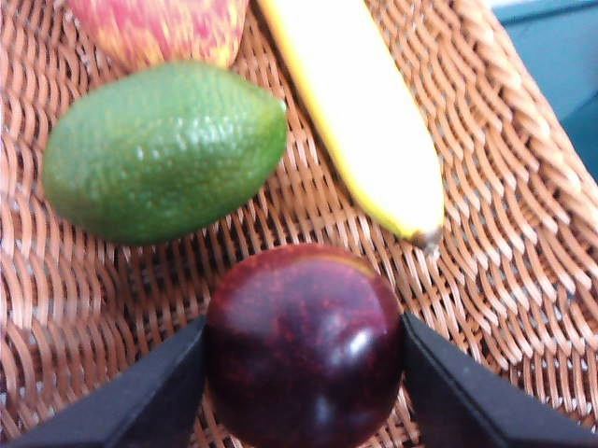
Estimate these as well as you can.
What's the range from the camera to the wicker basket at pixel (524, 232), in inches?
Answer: 5.9
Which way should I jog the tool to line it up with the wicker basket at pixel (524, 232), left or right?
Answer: right
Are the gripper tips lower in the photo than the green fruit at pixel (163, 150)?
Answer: yes
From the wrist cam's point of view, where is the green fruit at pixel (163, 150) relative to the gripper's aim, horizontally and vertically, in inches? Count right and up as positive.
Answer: (-1.8, +1.8)
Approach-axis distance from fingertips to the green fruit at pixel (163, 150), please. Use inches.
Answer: 1.1
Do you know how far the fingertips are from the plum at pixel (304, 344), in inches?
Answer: 1.0
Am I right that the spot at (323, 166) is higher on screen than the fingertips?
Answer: yes
